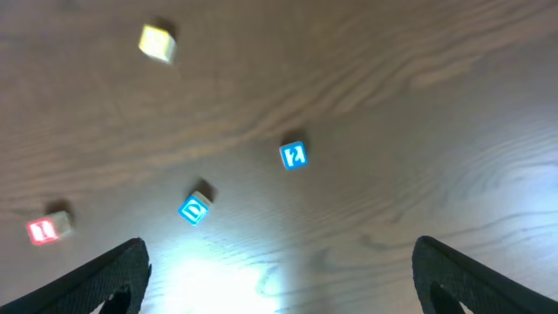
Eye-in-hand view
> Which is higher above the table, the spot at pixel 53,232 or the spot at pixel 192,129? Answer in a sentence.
It's the spot at pixel 53,232.
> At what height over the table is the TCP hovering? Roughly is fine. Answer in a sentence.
The drop is 30 cm.
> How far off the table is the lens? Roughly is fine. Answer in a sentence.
The camera is at 40 cm.
